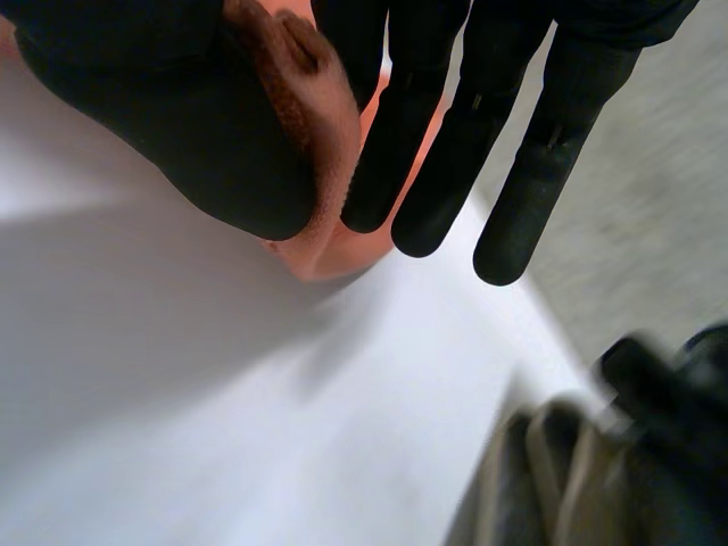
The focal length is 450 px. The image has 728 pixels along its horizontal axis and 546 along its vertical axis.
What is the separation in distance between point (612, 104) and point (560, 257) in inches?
6.74

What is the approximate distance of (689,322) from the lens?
1.560 ft

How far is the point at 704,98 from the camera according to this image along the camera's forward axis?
420 millimetres

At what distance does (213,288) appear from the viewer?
18.8 cm

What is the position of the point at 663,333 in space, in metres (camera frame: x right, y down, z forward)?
(0.335, 0.071, 0.490)

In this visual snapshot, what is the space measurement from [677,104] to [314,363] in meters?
0.446

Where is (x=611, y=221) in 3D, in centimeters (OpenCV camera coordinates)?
(27.4, -5.2, 48.6)

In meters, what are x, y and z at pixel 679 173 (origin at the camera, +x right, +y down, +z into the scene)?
(0.320, -0.096, 0.445)

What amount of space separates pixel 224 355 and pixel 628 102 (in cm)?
46.9

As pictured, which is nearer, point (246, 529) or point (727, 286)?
point (246, 529)

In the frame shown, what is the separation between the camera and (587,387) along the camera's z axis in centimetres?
48.3

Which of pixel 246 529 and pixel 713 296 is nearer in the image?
pixel 246 529

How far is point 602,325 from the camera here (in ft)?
1.704

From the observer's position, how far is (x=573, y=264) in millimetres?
517

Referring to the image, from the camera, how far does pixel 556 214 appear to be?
51.0 centimetres

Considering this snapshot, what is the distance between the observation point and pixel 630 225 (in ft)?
1.569

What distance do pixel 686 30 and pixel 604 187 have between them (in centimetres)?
15.5

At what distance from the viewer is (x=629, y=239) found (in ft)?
1.583

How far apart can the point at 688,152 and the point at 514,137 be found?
0.167 meters

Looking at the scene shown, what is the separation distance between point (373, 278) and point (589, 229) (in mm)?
340
